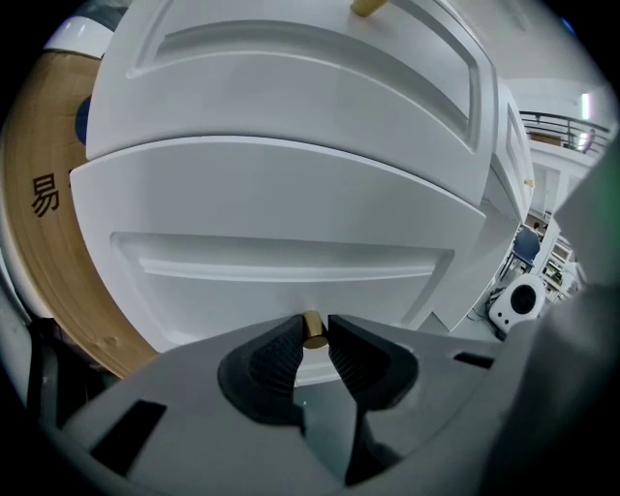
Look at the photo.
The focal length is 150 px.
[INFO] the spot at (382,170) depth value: 0.075 m
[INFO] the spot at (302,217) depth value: 0.080 m
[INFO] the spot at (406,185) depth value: 0.084 m
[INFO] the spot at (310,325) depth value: 0.099 m
